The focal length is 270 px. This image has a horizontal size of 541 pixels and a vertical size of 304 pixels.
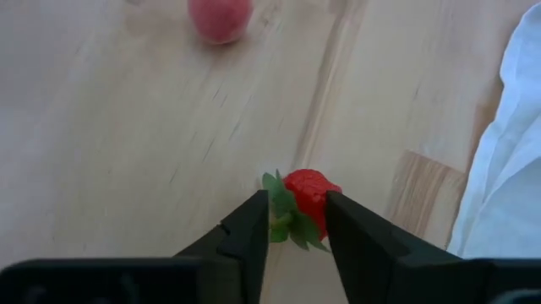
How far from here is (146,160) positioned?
0.415ft

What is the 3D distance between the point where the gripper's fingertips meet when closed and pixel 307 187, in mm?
10

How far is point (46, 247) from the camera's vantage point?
113 mm

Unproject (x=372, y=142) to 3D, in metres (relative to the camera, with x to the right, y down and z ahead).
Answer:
(0.053, -0.007, 0.146)

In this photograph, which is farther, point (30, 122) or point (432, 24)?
point (432, 24)

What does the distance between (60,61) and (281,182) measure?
12.3cm

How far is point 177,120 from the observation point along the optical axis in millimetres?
133

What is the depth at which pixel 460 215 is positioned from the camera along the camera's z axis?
14.1 cm

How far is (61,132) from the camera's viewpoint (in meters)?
0.124

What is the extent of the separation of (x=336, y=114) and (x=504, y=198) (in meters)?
0.101

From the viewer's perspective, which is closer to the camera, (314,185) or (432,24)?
(314,185)

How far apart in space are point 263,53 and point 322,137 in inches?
2.20

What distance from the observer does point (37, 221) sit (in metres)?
0.115

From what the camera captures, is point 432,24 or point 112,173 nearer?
point 112,173

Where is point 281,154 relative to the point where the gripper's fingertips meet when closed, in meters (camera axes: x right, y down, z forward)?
(-0.006, -0.019, 0.027)

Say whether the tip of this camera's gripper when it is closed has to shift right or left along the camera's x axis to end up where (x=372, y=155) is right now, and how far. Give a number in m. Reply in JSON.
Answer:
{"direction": "right", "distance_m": 0.042}

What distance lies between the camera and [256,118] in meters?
0.139

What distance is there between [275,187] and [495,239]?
11.8 cm

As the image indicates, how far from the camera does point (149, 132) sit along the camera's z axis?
130mm

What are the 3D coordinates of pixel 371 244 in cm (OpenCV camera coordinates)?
(2.4, 2.2, 6.7)

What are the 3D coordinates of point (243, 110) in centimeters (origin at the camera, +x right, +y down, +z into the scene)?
(-1.5, -2.3, 13.9)

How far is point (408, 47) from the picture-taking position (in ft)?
0.539

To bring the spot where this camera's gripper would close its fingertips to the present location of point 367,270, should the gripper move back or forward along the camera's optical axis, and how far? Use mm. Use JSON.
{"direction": "back", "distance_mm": 40}

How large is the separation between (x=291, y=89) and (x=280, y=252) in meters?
0.083

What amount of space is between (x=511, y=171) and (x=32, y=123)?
0.782ft
